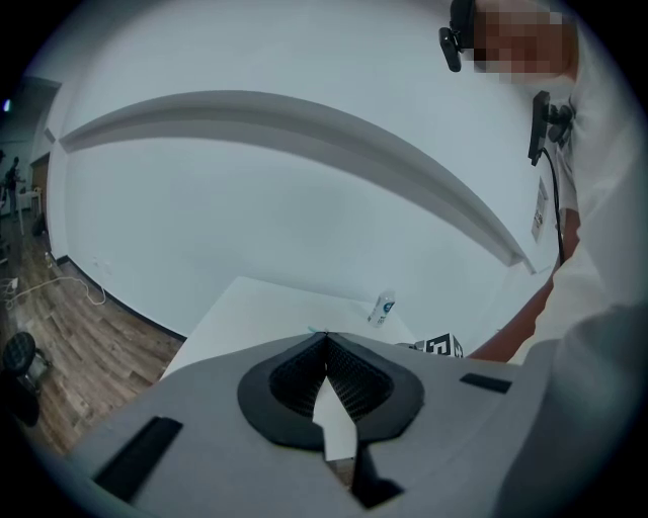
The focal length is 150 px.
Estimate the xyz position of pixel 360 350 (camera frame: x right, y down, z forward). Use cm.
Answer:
(2.1, 5.3, 7.9)

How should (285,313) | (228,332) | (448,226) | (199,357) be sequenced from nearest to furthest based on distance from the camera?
1. (199,357)
2. (228,332)
3. (285,313)
4. (448,226)

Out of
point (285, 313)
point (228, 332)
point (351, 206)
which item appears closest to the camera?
point (228, 332)

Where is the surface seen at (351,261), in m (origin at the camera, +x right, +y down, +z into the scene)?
(0.127, 0.008, 0.715)

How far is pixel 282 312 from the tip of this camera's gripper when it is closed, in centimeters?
45.6

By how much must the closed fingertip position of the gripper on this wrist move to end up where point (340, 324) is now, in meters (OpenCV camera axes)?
(0.051, 0.193, 0.442)

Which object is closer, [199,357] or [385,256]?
[199,357]

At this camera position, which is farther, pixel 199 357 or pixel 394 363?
pixel 199 357

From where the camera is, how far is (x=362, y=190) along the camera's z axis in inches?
24.36

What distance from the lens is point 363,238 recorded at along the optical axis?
685mm

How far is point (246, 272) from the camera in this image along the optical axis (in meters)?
0.684

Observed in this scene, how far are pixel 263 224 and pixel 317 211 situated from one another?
238 mm

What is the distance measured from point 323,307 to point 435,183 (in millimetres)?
818

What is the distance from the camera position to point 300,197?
607 millimetres

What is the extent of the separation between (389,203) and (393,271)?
0.344 meters

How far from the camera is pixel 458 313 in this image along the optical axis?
0.935 metres

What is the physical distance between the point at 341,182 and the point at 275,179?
276mm

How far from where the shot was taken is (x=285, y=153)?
0.543 metres

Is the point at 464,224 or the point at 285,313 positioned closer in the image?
the point at 285,313

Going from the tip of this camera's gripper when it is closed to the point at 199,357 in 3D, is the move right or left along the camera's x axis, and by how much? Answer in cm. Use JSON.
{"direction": "left", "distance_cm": 29.7}

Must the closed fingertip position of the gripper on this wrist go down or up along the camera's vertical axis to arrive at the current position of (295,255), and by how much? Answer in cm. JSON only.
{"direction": "up", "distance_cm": 7.3}

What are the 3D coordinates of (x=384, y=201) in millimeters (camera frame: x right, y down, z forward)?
(268, -264, 641)

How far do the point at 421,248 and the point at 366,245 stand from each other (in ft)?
1.059

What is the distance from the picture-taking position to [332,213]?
640 millimetres

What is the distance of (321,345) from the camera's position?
0.097 m

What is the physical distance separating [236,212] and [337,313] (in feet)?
2.020

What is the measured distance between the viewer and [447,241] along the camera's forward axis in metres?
0.731
